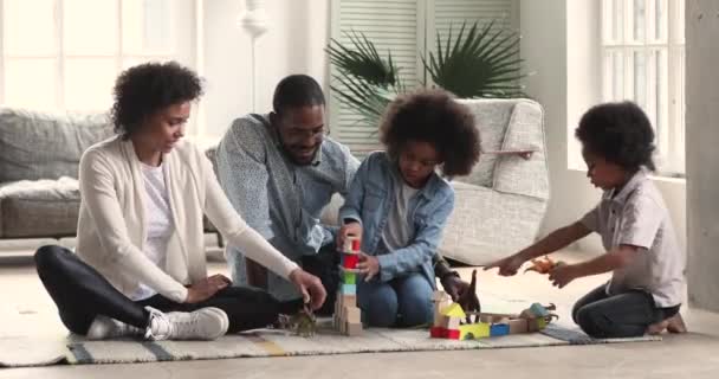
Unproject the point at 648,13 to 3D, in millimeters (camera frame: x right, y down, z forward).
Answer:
(1379, -838, 7199)

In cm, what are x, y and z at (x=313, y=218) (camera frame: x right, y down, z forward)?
(-15, 9, 491)

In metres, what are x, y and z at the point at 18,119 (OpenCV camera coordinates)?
(-1.66, -0.34, 7.35)

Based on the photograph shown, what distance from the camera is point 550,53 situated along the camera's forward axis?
792 centimetres

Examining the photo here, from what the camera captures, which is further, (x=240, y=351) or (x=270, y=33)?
(x=270, y=33)

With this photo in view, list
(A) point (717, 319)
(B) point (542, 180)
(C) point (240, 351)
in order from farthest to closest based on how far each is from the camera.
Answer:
(B) point (542, 180)
(A) point (717, 319)
(C) point (240, 351)

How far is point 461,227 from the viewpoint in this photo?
22.2ft

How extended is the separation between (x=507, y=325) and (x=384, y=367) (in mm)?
707

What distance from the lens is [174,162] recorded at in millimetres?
4516

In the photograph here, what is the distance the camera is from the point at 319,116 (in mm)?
4586

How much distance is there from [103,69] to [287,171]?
365 centimetres

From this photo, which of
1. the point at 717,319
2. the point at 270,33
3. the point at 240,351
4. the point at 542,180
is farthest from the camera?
the point at 270,33

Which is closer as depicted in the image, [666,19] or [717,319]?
[717,319]

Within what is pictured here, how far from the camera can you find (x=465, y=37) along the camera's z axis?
27.6ft

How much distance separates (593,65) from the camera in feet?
25.3

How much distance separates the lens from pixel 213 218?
15.0ft

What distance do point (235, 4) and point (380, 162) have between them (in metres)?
3.65

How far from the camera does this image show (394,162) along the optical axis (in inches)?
188

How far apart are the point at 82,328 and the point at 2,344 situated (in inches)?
9.1

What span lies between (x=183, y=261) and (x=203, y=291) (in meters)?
0.13

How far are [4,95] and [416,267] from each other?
3.95 metres

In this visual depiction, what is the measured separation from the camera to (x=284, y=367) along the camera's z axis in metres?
3.97
